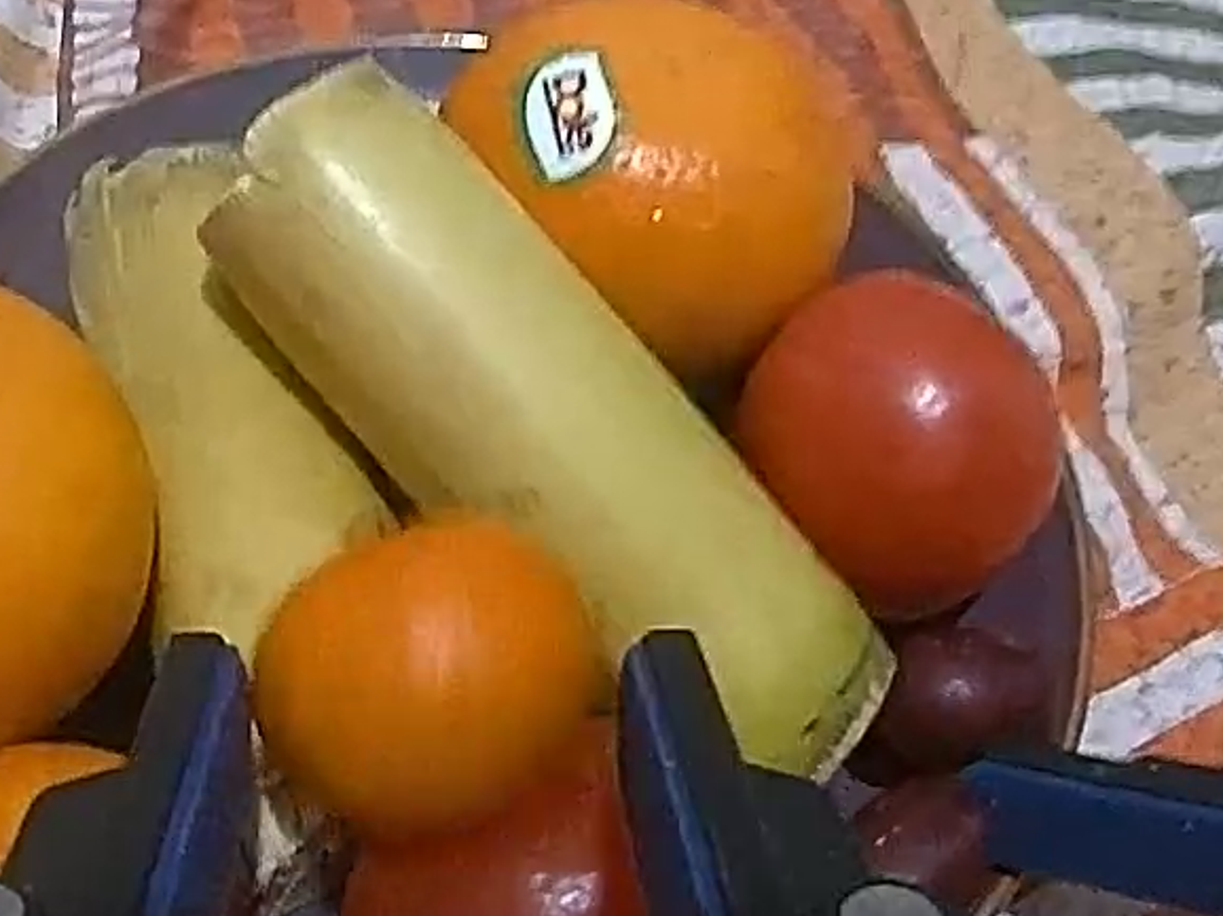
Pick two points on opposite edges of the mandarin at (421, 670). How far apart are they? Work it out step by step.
True span ≈ 2.9 cm
Endpoints: (359, 544), (494, 815)
Span in pixels = √((494 − 359)² + (815 − 544)²) = 303 px
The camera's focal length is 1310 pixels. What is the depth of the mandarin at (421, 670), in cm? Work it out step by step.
Distance = focal length × true span ÷ span in pixels = 1310 × 2.9 ÷ 303 = 12.5 cm
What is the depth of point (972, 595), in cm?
18.4
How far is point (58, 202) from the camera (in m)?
0.215
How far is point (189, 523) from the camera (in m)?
0.160
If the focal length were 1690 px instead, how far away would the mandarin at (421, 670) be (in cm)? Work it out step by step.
Distance = focal length × true span ÷ span in pixels = 1690 × 2.9 ÷ 303 = 16.2 cm
